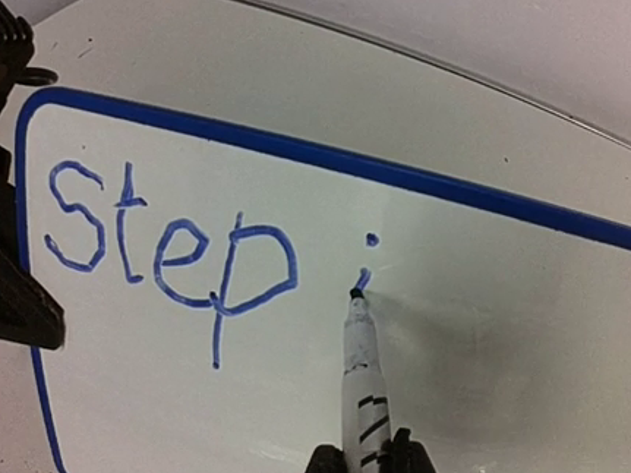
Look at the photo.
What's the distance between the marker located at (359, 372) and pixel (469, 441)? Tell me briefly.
That's roughly 6.0 centimeters.
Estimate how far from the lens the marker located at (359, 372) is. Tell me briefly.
It's about 11.0 centimeters away.
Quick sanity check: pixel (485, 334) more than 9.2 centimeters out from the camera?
Yes
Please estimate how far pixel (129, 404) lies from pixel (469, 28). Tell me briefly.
Just about 49.7 centimeters.
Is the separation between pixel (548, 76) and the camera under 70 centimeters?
Yes
